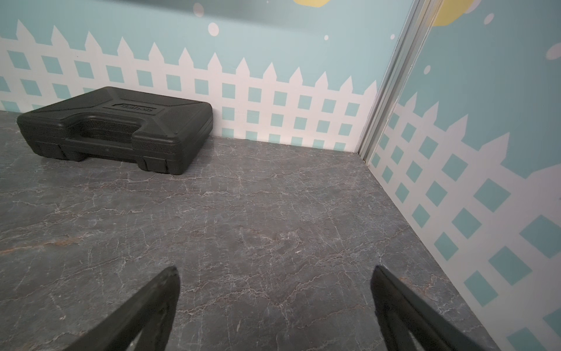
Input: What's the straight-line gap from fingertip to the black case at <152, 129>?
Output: 30.4 centimetres.
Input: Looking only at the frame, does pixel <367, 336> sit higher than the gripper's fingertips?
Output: No.
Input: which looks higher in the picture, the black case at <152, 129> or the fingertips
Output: The black case at <152, 129>.
